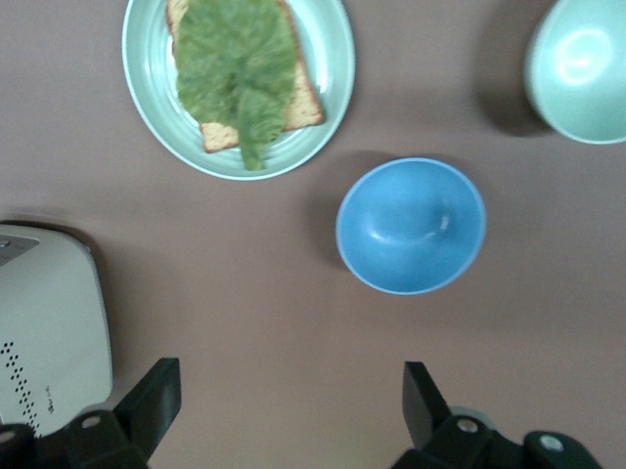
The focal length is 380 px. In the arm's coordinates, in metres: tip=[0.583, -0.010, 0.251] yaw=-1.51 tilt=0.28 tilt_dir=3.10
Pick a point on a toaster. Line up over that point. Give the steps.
Toaster: at (49, 333)
Going straight down, the gripper lands at: (312, 211)
Offset right in the picture ~ -0.241 m
Offset up in the picture ~ -0.082 m
Picture right, in the arm's axes = (cos(yaw), sin(yaw)) = (cos(-1.51), sin(-1.51)) = (0.061, -0.998)
Picture up, in the arm's axes = (-sin(yaw), cos(yaw)) = (0.998, 0.061)
Move = offset right * picture right + offset up * picture up = -0.241 * (0.061, -0.998) + (-0.082) * (0.998, 0.061) = (-0.097, 0.236) m
New position = tip + move = (0.583, -0.010) + (-0.097, 0.236) = (0.486, 0.226) m
Length of the move = sqrt((-0.097)**2 + 0.236**2) = 0.255 m
Lined up to begin with (within 0.02 m)? 0.255 >= 0.02, so no
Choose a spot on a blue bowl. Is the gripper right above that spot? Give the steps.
Blue bowl: at (411, 226)
Going straight down, the gripper lands at: (312, 211)
Offset right in the picture ~ 0.102 m
Offset up in the picture ~ -0.012 m
Picture right, in the arm's axes = (cos(yaw), sin(yaw)) = (cos(-1.51), sin(-1.51)) = (0.061, -0.998)
Picture up, in the arm's axes = (-sin(yaw), cos(yaw)) = (0.998, 0.061)
Move = offset right * picture right + offset up * picture up = 0.102 * (0.061, -0.998) + (-0.012) * (0.998, 0.061) = (-0.006, -0.103) m
New position = tip + move = (0.583, -0.010) + (-0.006, -0.103) = (0.577, -0.113) m
Length of the move = sqrt((-0.006)**2 + (-0.103)**2) = 0.103 m
Lined up (within 0.02 m)? 0.103 >= 0.02, so no
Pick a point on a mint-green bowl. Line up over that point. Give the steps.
Mint-green bowl: at (582, 69)
Going straight down, the gripper lands at: (312, 211)
Offset right in the picture ~ 0.243 m
Offset up in the picture ~ 0.135 m
Picture right, in the arm's axes = (cos(yaw), sin(yaw)) = (cos(-1.51), sin(-1.51)) = (0.061, -0.998)
Picture up, in the arm's axes = (-sin(yaw), cos(yaw)) = (0.998, 0.061)
Move = offset right * picture right + offset up * picture up = 0.243 * (0.061, -0.998) + 0.135 * (0.998, 0.061) = (0.150, -0.234) m
New position = tip + move = (0.583, -0.010) + (0.150, -0.234) = (0.733, -0.244) m
Length of the move = sqrt(0.150**2 + (-0.234)**2) = 0.278 m
Lined up to begin with (within 0.02 m)? 0.278 >= 0.02, so no
